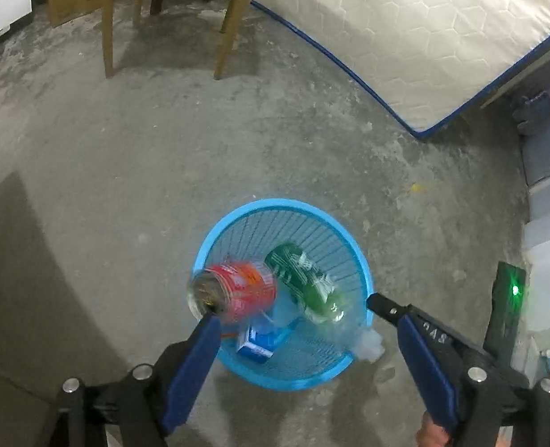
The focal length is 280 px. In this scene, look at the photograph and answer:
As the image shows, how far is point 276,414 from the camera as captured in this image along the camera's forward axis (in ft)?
1.48

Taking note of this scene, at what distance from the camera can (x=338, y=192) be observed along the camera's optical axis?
2.309 feet

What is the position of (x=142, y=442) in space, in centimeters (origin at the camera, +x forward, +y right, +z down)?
(4.9, -3.8, 5.6)

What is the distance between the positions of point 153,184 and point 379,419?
0.76 meters

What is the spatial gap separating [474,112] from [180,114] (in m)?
1.87

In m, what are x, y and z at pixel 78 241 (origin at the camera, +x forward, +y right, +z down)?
(0.448, -0.398, 0.026)

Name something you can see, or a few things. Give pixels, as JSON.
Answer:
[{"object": "red can", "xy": [239, 291]}]

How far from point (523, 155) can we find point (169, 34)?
2.95 meters

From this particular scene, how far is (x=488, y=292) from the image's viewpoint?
80.5 centimetres

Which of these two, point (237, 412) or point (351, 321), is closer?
point (351, 321)

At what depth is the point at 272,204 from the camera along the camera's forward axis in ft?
1.22

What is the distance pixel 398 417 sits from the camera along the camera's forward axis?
0.52 m

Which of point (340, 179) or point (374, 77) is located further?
point (374, 77)

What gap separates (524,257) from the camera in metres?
1.09

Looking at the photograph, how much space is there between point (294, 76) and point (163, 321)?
0.83 m

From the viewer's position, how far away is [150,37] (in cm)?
71.4

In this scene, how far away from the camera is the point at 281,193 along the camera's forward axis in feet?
2.11

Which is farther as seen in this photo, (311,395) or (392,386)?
(392,386)
